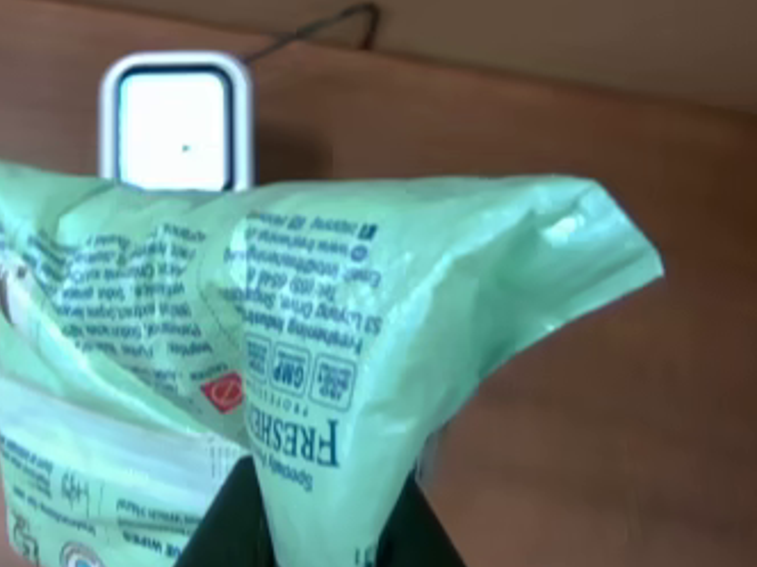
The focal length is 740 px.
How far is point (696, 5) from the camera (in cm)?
43.3
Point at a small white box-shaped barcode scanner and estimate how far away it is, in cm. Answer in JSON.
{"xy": [174, 94], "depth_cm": 43.6}
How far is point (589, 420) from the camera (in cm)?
45.0
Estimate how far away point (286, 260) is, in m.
0.08
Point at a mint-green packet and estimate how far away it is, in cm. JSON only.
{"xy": [290, 315], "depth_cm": 8.0}
